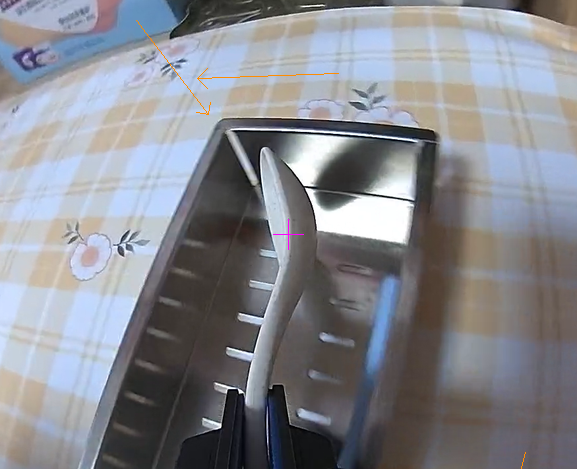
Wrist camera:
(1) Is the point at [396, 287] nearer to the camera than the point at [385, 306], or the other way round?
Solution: That would be the point at [396, 287].
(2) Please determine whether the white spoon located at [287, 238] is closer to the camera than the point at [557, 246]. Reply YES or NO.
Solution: YES.
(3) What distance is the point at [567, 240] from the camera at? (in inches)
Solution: I'd say 6.2 in.
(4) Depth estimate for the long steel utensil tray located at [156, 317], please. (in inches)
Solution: About 5.6 in.
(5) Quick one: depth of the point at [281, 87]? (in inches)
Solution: Its depth is about 9.8 in.
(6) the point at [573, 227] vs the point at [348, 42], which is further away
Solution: The point at [348, 42], I'd say.
